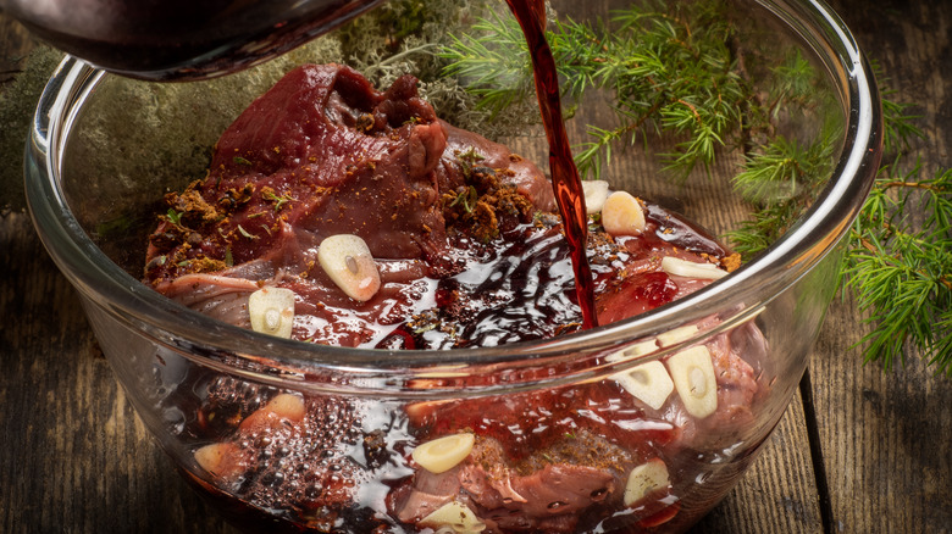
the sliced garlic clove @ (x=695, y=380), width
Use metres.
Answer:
Approx. 0.012m
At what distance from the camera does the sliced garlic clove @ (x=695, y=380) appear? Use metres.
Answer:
Approx. 0.463m
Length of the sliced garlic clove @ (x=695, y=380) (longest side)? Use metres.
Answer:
Approx. 0.021m
